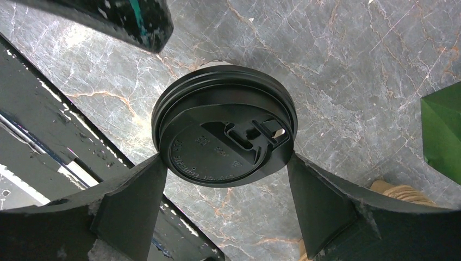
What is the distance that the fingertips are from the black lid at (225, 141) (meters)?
The fingertips are 0.024 m from the black lid at (225, 141).
